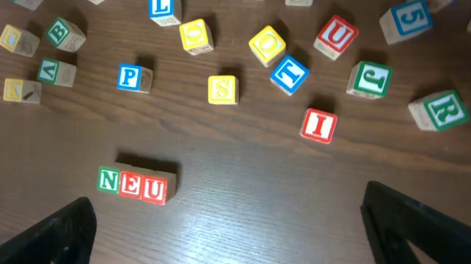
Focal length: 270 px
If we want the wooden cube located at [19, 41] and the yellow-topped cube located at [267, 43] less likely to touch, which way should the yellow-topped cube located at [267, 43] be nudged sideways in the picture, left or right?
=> right
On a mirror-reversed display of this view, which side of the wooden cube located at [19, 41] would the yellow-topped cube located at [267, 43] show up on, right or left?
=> left
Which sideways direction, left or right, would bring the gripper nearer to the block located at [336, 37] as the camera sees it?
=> right
